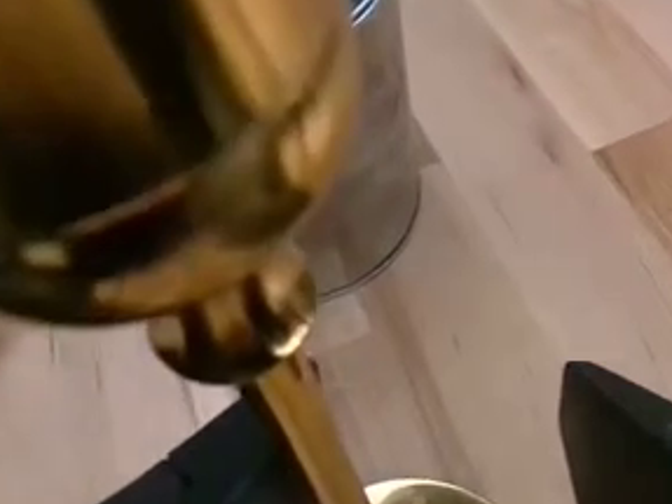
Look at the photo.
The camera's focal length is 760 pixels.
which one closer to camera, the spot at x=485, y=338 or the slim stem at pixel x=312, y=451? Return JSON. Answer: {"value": "slim stem at pixel x=312, y=451"}
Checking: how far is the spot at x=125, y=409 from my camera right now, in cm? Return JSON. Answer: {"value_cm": 22.0}
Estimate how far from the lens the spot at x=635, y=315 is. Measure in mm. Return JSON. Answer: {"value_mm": 209}
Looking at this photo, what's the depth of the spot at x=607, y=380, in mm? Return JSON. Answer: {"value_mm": 96}
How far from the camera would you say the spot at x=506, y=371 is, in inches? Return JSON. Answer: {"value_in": 8.1}
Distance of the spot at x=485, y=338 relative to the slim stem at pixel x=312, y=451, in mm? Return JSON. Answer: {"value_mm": 141}
